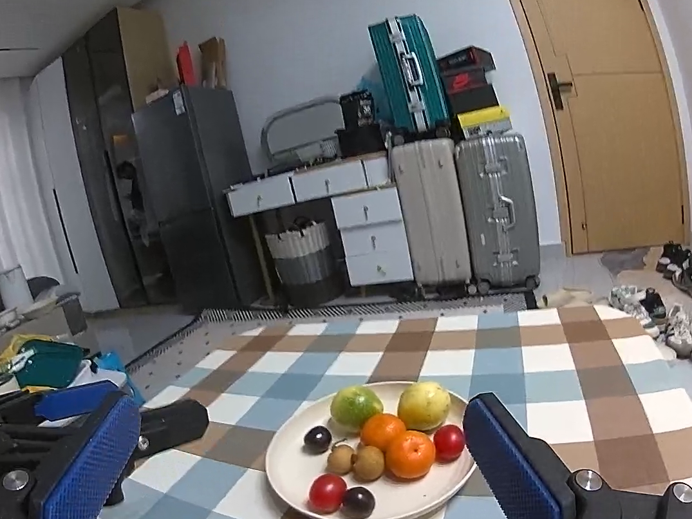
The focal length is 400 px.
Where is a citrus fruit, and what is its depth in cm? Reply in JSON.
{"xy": [356, 403], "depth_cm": 37.4}
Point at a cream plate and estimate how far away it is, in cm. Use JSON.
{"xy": [291, 470], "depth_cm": 34.7}
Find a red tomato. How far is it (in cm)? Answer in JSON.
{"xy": [327, 490], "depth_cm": 28.5}
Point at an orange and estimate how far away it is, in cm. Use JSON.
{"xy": [410, 452], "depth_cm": 30.1}
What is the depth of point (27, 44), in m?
2.613
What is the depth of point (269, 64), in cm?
279.3
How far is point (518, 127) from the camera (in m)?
2.290
